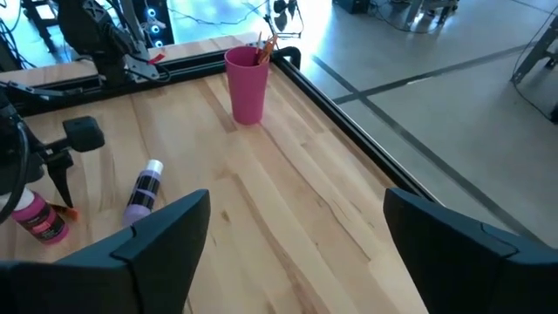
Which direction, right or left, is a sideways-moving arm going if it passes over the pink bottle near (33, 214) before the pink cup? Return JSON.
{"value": "right"}
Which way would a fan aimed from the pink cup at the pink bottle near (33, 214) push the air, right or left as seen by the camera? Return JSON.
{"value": "left"}
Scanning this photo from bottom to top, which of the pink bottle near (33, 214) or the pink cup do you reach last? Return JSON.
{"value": "the pink cup"}
